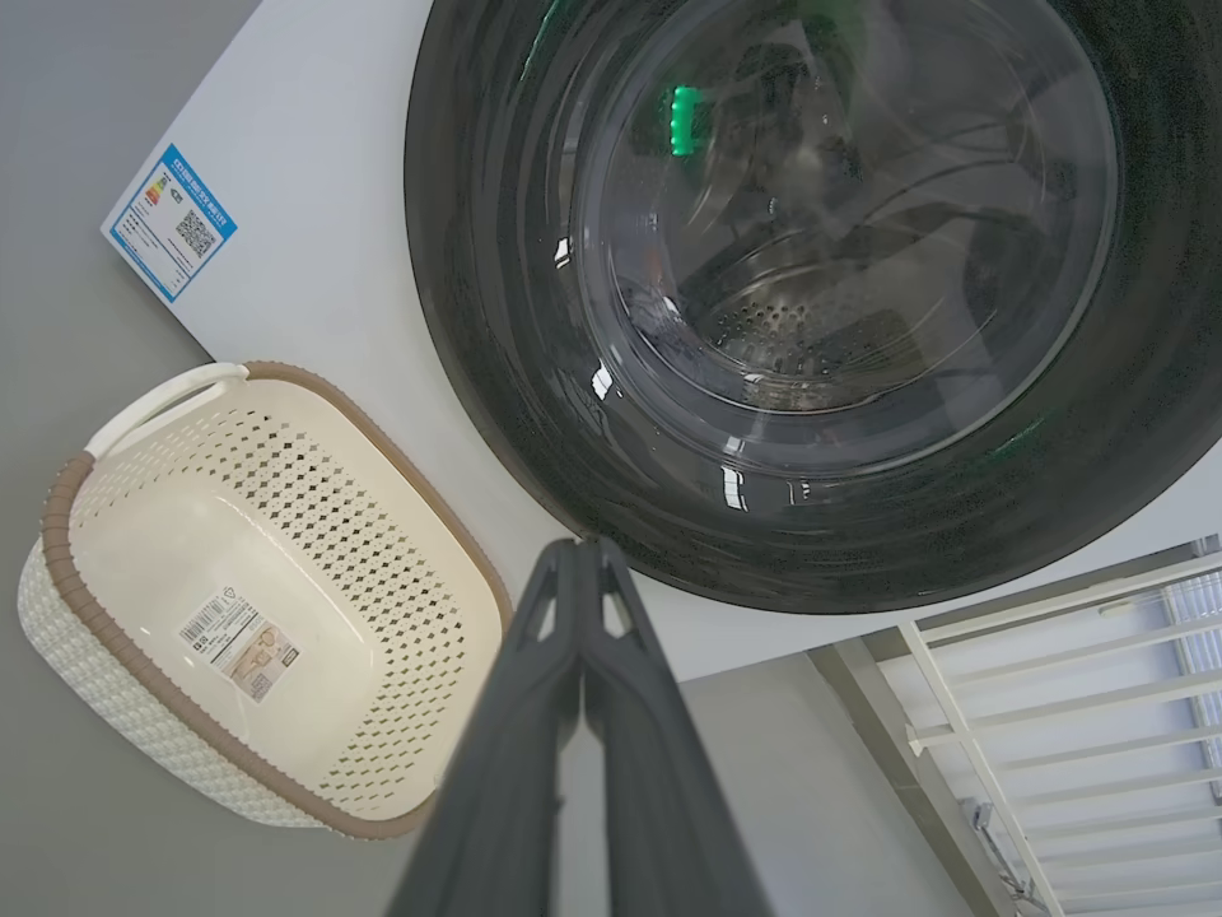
[INFO] depth to the basket (centimeters): 47.2
[INFO] camera-to-label sticker at (x=176, y=227) distance (centimeters): 43.7
[INFO] width of the label sticker at (x=176, y=227) (centimeters): 6.9
